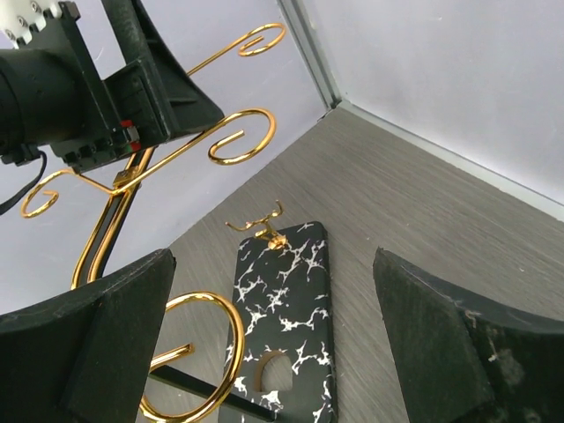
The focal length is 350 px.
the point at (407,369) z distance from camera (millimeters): 112
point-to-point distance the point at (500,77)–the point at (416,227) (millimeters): 190
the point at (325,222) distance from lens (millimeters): 517
